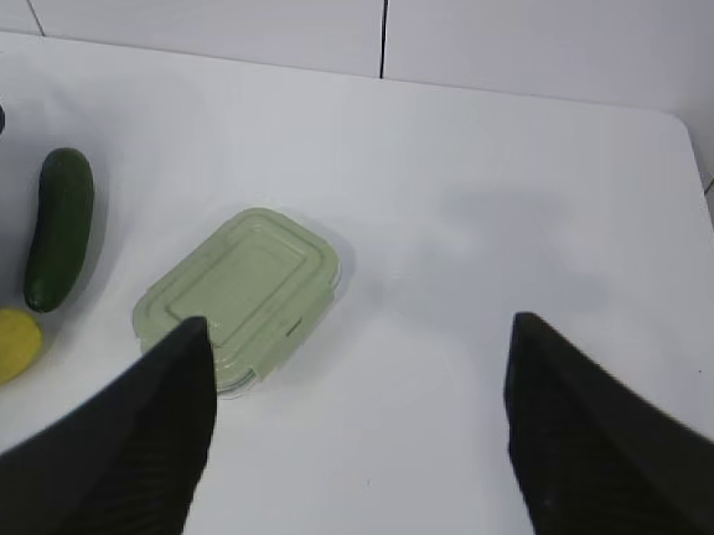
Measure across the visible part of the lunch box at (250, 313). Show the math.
True size ≈ 10.7 cm
Endpoints: (195, 249), (288, 356)
Apparent size = √((288 − 195)² + (356 − 249)²) = 142 px
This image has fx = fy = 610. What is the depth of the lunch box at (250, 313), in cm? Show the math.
Distance from the camera = focal length × true size / apparent size = 610 × 10.7 / 142 = 46.0 cm
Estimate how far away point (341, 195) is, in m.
0.566
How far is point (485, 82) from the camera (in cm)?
65.4
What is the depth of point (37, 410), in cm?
43.9
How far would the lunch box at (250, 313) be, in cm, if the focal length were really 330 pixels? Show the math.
Distance from the camera = focal length × true size / apparent size = 330 × 10.7 / 142 = 24.9 cm
